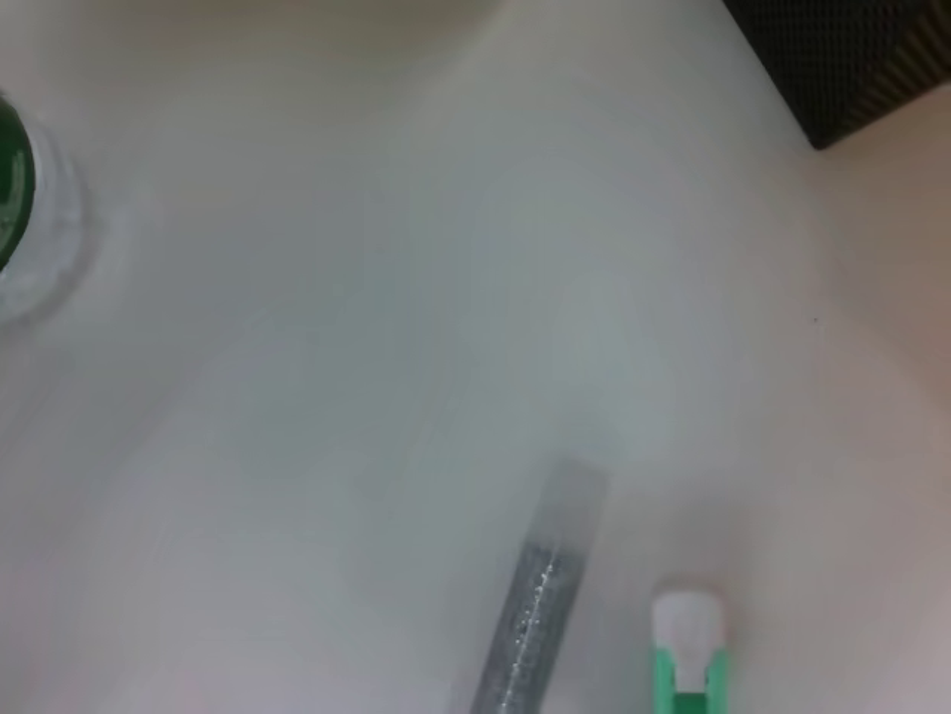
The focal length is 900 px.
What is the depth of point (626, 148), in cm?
21.8
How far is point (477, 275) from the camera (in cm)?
21.8
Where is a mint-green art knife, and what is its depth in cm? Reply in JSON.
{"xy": [688, 661], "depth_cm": 19.4}
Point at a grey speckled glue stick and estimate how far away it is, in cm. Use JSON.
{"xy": [535, 616], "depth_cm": 19.9}
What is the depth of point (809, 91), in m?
0.20
